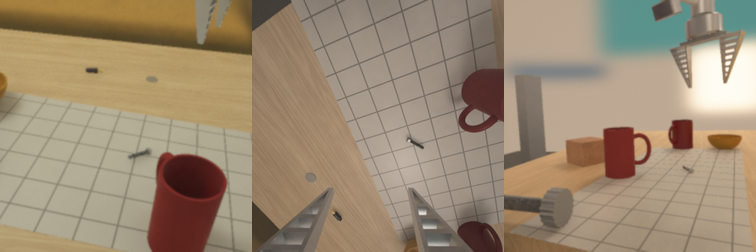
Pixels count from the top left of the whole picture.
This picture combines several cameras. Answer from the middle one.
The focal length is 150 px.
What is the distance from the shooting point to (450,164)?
31.6cm

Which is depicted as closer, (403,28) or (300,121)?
(403,28)

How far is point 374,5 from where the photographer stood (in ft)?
0.753

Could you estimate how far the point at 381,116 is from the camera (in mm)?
289

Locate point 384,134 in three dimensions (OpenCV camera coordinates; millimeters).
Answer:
(13, 15, 302)

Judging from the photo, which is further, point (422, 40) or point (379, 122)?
point (379, 122)

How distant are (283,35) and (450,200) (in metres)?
0.460

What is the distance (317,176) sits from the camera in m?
0.351

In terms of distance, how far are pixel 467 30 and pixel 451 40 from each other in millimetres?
26

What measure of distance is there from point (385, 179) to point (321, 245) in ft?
0.981

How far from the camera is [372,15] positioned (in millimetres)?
234

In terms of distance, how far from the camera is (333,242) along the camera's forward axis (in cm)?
42.8

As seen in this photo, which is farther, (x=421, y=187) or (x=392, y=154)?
(x=421, y=187)

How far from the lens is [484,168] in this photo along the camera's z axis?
1.031 feet

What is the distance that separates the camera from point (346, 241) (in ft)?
1.387

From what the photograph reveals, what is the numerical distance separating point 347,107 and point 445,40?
197 millimetres

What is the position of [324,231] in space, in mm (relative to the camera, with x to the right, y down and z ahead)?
(-145, 283, 414)

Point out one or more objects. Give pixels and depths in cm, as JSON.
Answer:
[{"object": "coin", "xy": [310, 177], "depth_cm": 35.0}, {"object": "mug", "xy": [483, 97], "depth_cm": 20.2}, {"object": "plug", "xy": [336, 215], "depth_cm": 37.7}, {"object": "bolt", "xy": [415, 143], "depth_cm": 29.7}]
